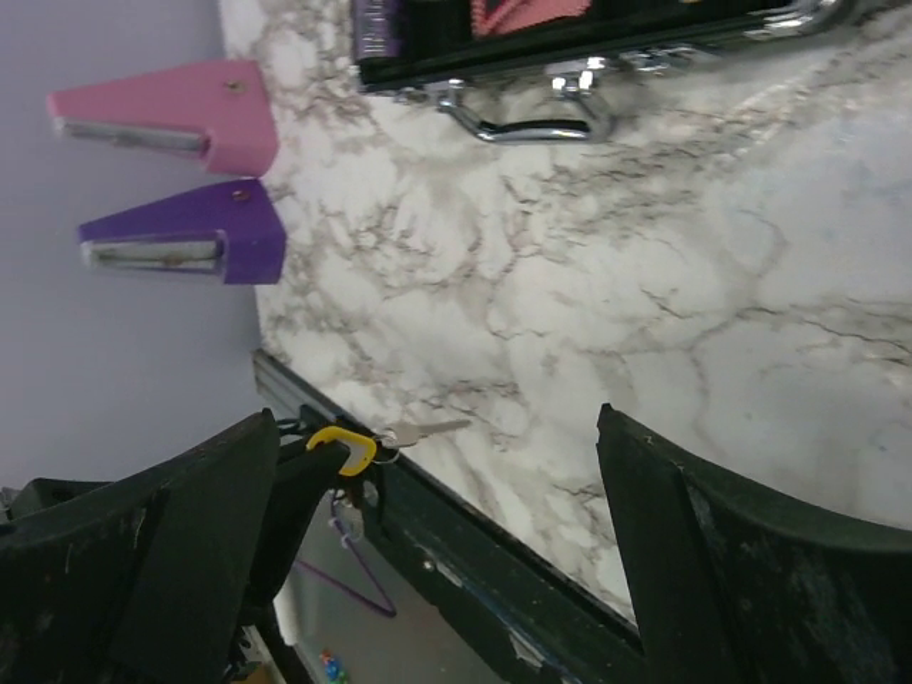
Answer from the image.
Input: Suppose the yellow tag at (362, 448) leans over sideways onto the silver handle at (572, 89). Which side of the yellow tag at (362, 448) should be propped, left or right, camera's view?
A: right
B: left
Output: A
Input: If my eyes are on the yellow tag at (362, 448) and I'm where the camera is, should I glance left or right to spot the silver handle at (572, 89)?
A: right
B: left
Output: A
